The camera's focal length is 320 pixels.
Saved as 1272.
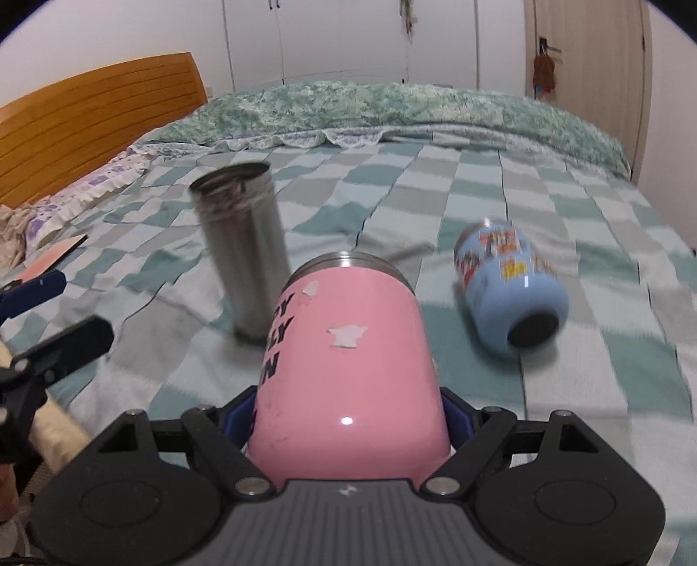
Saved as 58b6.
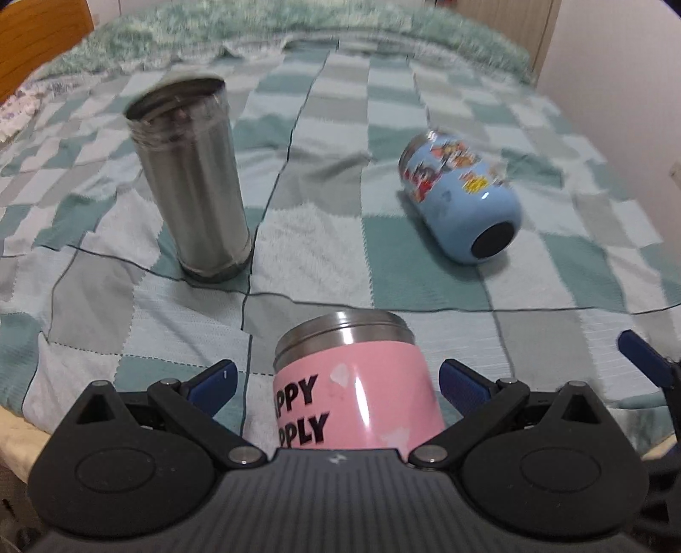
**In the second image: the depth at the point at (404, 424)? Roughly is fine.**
11 centimetres

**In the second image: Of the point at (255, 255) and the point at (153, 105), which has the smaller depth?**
the point at (153, 105)

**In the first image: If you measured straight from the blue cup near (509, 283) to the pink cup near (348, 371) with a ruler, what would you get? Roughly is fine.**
16 centimetres

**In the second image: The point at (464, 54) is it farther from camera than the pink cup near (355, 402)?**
yep

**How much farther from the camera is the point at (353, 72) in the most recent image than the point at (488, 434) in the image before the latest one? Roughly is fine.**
48 centimetres

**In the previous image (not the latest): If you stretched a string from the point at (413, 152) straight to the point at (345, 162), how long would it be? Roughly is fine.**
17 centimetres

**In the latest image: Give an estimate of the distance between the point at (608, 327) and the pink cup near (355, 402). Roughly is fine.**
28 centimetres

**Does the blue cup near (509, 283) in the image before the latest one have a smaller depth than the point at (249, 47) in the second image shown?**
yep

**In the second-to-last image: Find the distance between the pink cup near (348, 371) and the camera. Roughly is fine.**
10 centimetres

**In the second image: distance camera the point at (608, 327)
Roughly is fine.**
23 centimetres

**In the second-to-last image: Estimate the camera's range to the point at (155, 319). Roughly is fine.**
30 centimetres

